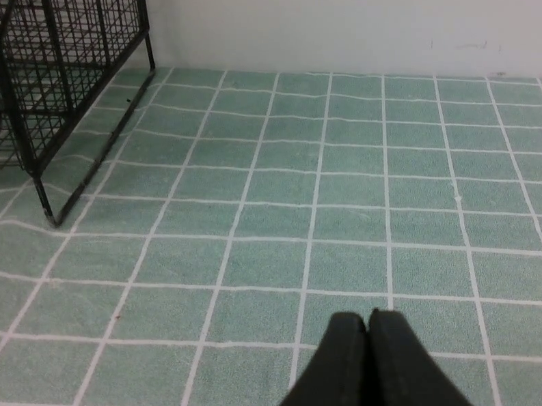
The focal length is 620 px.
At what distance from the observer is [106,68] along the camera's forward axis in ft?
1.62

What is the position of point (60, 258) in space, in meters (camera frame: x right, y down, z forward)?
(-0.121, 0.032, 0.374)

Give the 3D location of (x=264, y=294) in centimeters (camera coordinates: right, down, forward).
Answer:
(-0.4, 5.1, 34.8)

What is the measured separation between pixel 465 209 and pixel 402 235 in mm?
55

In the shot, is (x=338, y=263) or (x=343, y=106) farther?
(x=343, y=106)

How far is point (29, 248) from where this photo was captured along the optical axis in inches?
15.00

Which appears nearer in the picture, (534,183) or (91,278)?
(91,278)

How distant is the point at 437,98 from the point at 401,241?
0.677ft

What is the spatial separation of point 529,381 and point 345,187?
0.18 m

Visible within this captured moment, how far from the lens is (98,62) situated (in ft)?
1.73

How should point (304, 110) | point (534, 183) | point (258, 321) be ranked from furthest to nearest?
point (304, 110) → point (534, 183) → point (258, 321)

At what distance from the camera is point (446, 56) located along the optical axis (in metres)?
0.56

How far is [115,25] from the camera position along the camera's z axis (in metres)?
0.53

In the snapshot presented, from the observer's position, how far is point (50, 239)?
38.7cm

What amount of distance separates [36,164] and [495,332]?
272mm

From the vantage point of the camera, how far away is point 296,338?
0.32 m

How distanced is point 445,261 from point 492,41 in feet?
0.91

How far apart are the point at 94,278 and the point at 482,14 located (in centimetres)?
39.5

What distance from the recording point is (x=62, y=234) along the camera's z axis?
0.39 metres

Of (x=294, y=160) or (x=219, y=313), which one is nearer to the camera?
(x=219, y=313)

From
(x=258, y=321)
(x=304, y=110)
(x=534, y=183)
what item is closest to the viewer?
(x=258, y=321)

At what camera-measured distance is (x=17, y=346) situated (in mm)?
323

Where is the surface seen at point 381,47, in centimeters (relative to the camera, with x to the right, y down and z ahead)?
(10.2, -14.4, 56.4)
